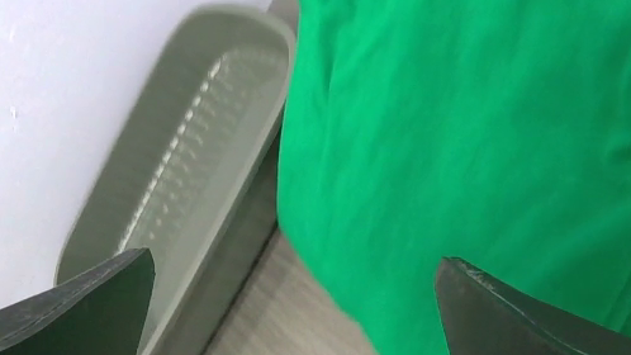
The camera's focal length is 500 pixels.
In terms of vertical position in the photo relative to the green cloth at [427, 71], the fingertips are further down.
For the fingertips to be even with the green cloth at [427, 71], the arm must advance 100 millimetres.
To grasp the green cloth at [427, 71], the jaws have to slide right.
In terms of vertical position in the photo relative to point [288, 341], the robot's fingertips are further up.
